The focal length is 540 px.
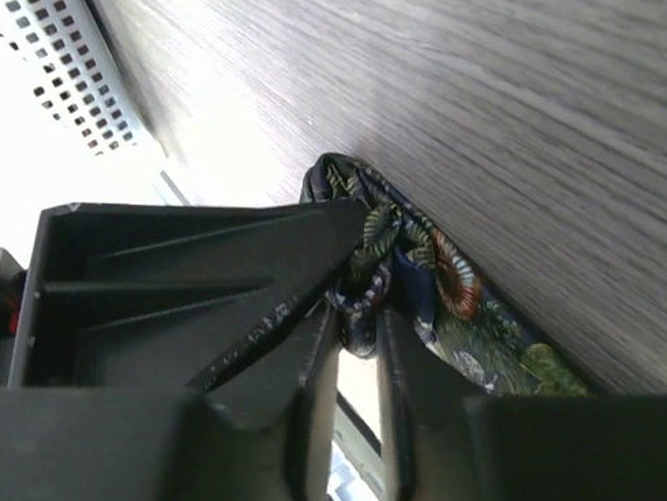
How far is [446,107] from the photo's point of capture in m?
0.106

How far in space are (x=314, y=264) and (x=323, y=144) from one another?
5.0 cm

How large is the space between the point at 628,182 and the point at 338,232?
0.076m

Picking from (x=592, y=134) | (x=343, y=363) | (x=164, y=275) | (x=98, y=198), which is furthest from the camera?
(x=98, y=198)

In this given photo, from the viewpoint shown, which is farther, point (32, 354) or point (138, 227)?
point (138, 227)

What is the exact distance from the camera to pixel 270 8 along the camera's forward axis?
0.150 m

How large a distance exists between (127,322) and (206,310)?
0.019 meters

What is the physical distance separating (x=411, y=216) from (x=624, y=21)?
0.077m

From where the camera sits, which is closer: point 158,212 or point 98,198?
point 158,212

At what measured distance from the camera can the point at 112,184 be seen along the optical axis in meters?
0.466

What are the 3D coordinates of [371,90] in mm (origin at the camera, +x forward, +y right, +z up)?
(127, 9, 38)

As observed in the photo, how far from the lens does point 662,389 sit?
0.094 meters

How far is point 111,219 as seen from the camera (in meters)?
0.135

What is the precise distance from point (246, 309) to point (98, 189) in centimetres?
38.7

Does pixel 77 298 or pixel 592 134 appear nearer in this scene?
pixel 592 134

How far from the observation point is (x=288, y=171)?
0.213 metres

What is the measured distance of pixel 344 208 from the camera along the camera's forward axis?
145 mm

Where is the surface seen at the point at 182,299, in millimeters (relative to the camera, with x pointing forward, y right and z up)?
(129, -36, -12)

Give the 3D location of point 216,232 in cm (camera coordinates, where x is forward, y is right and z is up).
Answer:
(14.4, -3.1, 0.5)

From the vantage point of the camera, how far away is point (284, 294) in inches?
5.11

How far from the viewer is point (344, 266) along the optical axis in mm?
138

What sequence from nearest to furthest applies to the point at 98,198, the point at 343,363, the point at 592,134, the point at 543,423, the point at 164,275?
the point at 543,423 → the point at 592,134 → the point at 164,275 → the point at 343,363 → the point at 98,198

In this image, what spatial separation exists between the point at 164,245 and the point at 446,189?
74 millimetres
